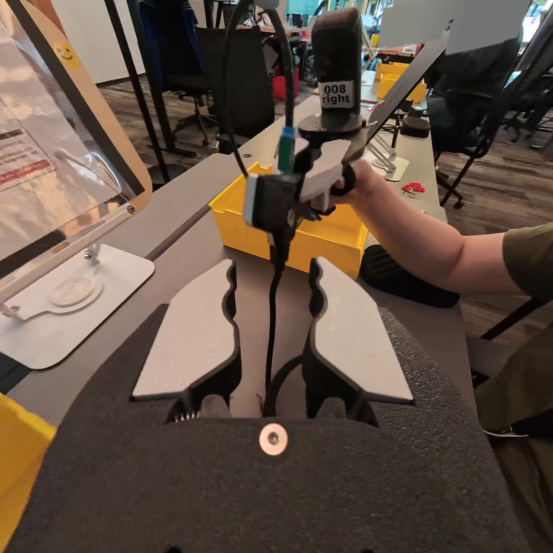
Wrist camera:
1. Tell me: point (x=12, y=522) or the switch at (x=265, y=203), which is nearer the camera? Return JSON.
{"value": "switch at (x=265, y=203)"}
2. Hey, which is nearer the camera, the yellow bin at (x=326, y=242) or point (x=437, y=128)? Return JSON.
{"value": "yellow bin at (x=326, y=242)"}
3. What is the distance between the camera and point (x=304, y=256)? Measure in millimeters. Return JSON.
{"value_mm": 433}
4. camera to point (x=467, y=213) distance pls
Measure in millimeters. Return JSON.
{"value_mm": 1980}
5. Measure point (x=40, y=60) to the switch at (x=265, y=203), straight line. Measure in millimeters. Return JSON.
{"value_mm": 319}
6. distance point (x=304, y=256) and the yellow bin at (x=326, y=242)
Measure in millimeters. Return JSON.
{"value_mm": 57}
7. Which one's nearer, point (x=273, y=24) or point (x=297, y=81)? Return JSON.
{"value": "point (x=273, y=24)"}
